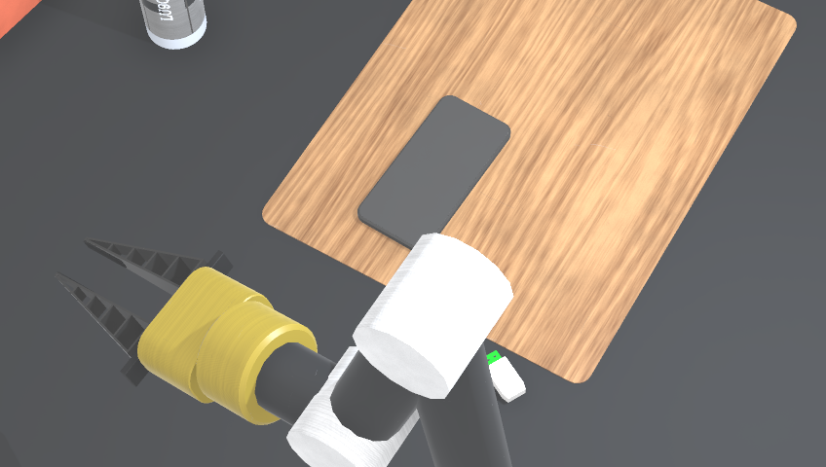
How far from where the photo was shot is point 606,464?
4.647 ft

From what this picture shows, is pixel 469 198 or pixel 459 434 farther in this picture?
pixel 469 198

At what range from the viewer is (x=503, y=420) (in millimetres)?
1435

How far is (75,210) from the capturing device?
1530mm

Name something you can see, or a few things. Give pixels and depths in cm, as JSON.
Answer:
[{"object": "phone", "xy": [433, 172], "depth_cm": 153.1}]

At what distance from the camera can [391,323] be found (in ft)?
3.314

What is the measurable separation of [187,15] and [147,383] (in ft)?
1.073

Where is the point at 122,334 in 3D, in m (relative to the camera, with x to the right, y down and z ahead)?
(-0.201, 0.070, 1.274)

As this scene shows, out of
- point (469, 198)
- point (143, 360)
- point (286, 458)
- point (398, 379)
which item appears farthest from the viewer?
point (469, 198)

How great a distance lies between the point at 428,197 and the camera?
1.520 meters

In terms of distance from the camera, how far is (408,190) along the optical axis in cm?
152.4

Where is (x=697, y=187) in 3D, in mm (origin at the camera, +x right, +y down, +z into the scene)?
(237, -39, 1531)

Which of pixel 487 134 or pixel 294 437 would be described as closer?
pixel 294 437

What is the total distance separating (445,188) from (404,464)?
0.243 m

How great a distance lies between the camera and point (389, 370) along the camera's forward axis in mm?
1050

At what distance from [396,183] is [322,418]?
1.363 feet

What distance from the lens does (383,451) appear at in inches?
45.27

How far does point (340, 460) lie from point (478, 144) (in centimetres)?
46.5
